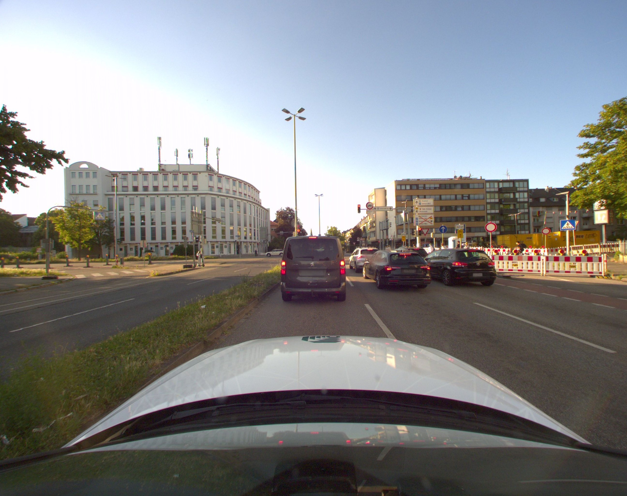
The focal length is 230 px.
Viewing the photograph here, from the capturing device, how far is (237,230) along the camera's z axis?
6428 centimetres

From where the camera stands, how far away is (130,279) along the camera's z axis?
51.1ft

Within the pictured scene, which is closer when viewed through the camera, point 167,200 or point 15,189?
point 15,189

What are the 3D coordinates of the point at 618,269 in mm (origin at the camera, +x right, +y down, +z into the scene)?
(16008, 1186, 12503)

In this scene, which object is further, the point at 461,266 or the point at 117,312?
the point at 461,266

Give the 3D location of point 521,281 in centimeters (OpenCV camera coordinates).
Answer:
(862, 147, 995)

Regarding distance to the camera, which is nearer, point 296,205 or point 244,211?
point 296,205

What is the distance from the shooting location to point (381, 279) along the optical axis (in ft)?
27.1

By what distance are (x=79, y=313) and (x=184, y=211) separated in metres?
59.0

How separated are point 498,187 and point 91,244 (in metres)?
98.7

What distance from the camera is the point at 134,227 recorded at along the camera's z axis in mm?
56809

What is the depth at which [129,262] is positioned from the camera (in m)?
36.7

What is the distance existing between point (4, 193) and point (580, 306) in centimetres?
2292

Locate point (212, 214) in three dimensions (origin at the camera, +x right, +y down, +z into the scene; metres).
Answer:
(-26.49, -8.06, 59.06)

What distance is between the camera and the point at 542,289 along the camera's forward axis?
26.7 feet

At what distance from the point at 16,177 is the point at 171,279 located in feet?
29.4

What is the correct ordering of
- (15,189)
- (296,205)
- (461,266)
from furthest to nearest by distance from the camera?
(296,205)
(15,189)
(461,266)

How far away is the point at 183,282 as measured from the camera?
12.0 m

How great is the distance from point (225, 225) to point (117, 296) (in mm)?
55908

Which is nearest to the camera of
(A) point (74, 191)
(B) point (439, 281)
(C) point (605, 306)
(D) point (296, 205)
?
(C) point (605, 306)

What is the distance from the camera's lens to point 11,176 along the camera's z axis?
11.9m

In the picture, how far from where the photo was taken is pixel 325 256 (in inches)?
252

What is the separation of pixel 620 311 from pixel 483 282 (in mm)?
4045
